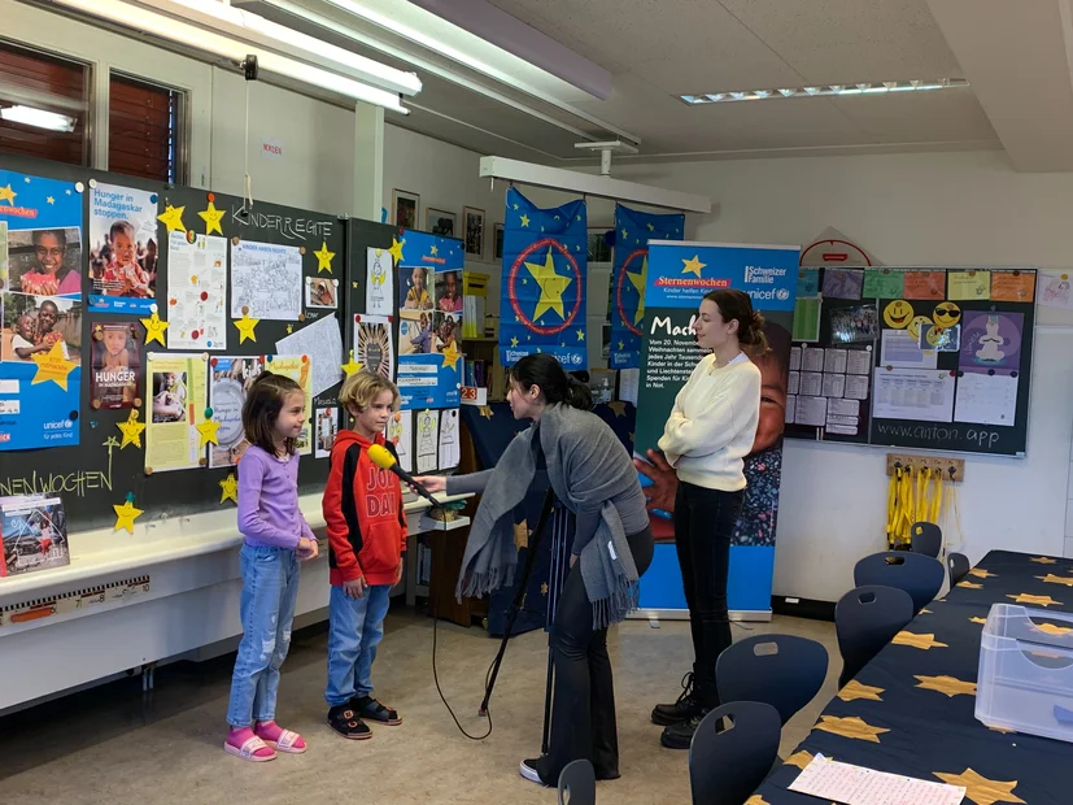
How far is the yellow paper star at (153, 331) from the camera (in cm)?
337.9
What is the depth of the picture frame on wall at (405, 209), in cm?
538.7
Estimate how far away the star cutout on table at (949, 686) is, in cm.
229.7
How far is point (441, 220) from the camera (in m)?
5.719
